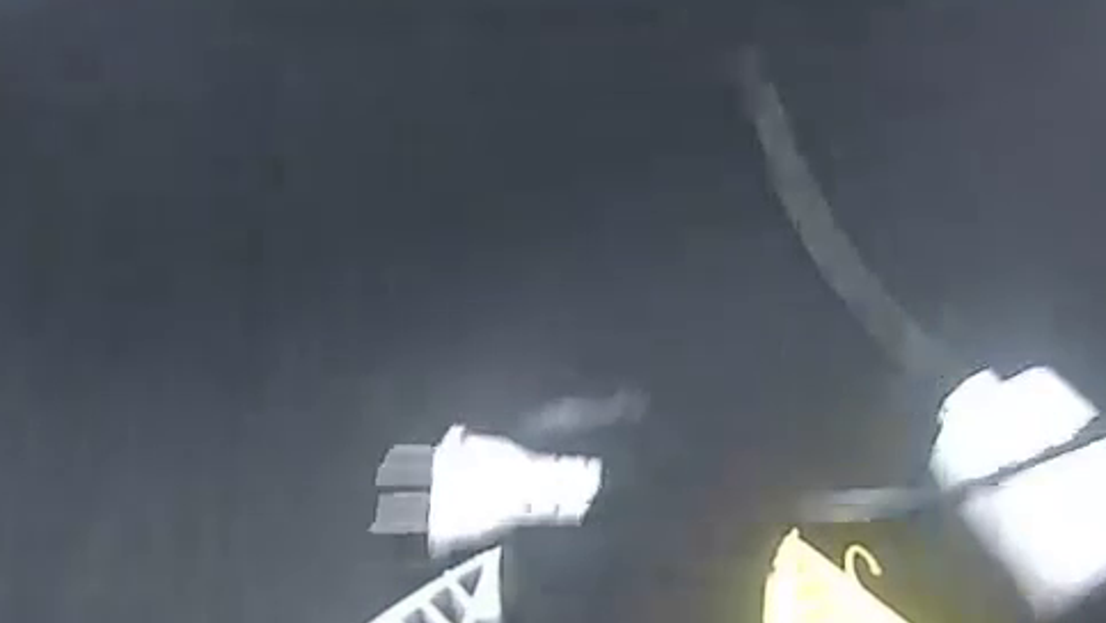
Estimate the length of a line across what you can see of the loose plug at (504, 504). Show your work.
Actual span ≈ 5.9 cm
Edge pixels: (379, 475), (579, 522)
Apparent span = √((579 − 379)² + (522 − 475)²) = 205 px
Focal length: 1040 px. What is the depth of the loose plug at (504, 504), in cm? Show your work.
Distance from the camera = focal length × actual span / apparent span = 1040 × 5.9 / 205 = 29.9 cm
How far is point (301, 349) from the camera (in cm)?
31.7
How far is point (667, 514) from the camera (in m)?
0.277
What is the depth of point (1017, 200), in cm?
33.0
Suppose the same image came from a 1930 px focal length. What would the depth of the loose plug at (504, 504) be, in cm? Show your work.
Distance from the camera = focal length × actual span / apparent span = 1930 × 5.9 / 205 = 55.5 cm
